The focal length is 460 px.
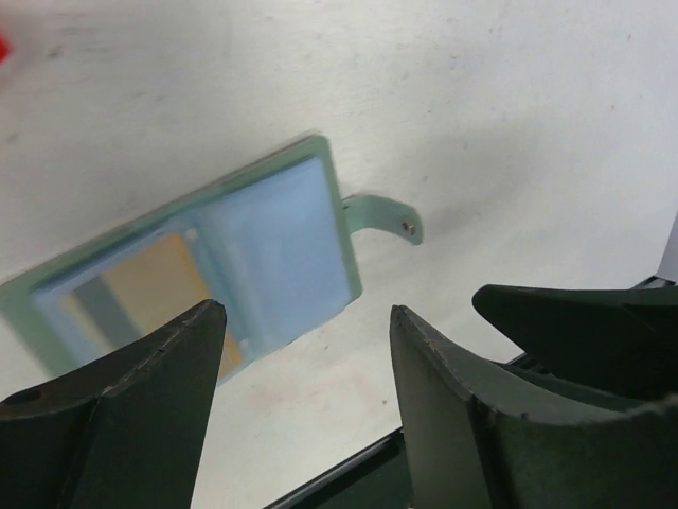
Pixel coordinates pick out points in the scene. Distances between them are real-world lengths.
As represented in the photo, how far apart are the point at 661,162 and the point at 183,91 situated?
0.51 m

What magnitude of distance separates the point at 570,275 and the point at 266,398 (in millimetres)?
337

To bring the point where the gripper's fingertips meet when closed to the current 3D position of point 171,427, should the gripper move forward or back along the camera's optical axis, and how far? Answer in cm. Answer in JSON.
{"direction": "back", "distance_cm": 5.1}

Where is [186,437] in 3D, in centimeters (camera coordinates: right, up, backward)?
(-3.7, -4.5, -10.9)

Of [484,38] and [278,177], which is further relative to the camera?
[484,38]

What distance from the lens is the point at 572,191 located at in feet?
1.32

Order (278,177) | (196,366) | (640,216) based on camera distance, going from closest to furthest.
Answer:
1. (196,366)
2. (278,177)
3. (640,216)

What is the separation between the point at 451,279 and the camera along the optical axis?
1.128 feet

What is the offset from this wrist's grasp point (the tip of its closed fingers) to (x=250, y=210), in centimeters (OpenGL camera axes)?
(-3.2, 4.0, -7.2)

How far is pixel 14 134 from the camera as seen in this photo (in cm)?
15.7

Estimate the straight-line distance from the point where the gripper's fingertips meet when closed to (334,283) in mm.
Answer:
120

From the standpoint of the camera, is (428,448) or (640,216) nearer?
(428,448)

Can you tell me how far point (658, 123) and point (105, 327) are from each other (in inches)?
20.16

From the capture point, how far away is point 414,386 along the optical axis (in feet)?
0.36

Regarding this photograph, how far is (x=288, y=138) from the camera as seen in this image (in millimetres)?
223

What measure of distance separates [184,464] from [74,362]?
0.391 feet

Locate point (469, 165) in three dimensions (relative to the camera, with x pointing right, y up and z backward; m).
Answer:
(0.087, 0.059, -0.310)

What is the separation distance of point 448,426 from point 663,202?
0.58 metres

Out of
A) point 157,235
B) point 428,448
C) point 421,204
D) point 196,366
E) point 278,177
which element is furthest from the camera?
point 421,204

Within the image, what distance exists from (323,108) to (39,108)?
123 mm

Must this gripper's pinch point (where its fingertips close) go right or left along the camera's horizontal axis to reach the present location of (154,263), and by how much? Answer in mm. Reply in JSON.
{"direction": "left", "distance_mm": 71}

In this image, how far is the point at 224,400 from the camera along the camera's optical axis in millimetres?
256

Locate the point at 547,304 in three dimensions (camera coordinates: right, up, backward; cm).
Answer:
(9.5, -2.3, -21.3)

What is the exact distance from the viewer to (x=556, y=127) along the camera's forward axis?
35.5 cm

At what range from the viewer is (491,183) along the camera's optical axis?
331mm

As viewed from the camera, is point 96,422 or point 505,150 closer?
point 96,422

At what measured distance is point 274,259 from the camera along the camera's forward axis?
23.8 centimetres
